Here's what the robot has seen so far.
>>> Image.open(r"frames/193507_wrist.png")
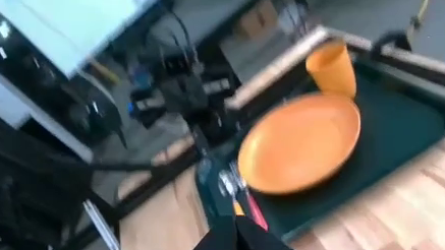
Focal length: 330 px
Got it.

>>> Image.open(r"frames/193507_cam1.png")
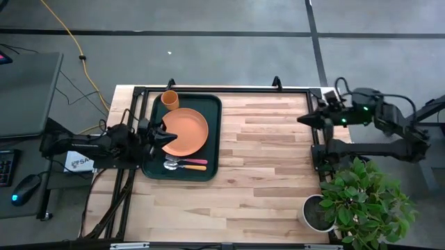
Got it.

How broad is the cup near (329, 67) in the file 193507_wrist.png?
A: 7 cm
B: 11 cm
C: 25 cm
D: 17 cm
A

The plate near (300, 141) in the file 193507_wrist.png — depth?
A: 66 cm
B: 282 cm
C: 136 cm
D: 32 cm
A

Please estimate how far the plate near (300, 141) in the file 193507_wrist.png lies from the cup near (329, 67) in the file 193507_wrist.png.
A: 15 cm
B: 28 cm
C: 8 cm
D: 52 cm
A

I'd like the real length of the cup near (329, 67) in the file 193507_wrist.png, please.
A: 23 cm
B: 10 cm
B

